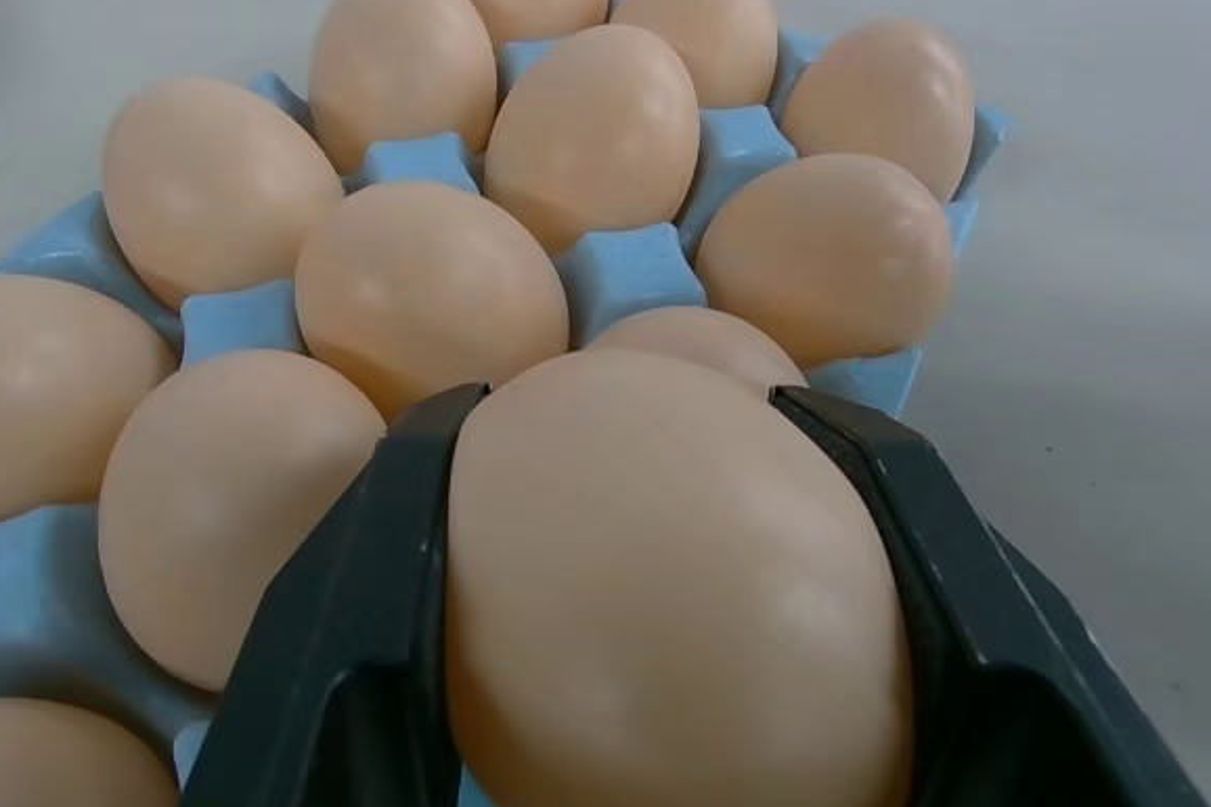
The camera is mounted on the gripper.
the egg carton at pixel (x=15, y=619) or the smooth orange-tan egg at pixel (x=830, y=252) farther away = the smooth orange-tan egg
the smooth orange-tan egg at pixel (x=830, y=252) span across = 1.6 inches
